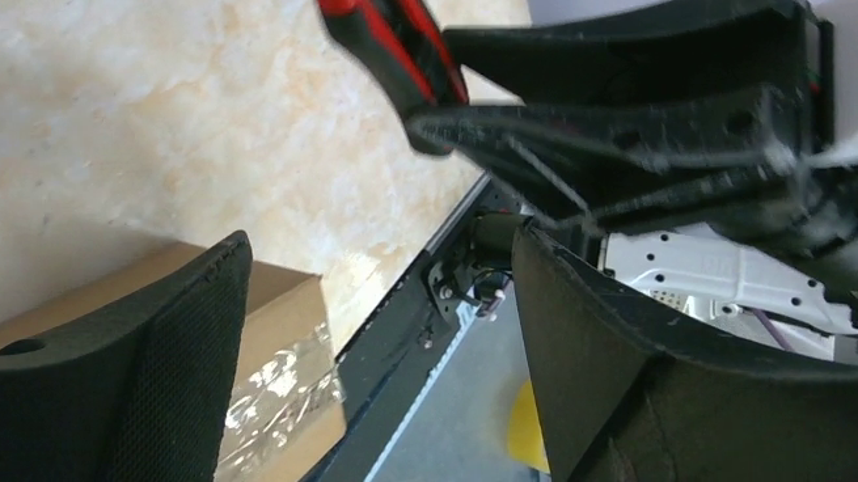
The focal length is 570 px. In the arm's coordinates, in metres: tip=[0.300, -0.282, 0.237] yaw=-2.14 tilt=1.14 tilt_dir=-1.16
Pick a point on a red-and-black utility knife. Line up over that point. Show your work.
Red-and-black utility knife: pixel (377, 17)
Spot straight below the gripper: (52, 201)
Error right in the picture: about 0.013 m
Error up in the picture: about 0.063 m
Picture right, in the arm's axes = (cos(yaw), sin(yaw)) = (cos(-2.14), sin(-2.14)) = (-0.539, -0.842)
Picture up, in the arm's axes = (-sin(yaw), cos(yaw)) = (0.842, -0.539)
Move = error right * picture right + error up * picture up = 0.013 * (-0.539, -0.842) + 0.063 * (0.842, -0.539) = (0.046, -0.045) m
New position = tip + move = (0.300, -0.282) + (0.046, -0.045) = (0.346, -0.327) m
Distance to move = sqrt(0.046^2 + (-0.045)^2) = 0.064 m
Lined up before the move (within 0.02 m)? 0.064 >= 0.02, so no
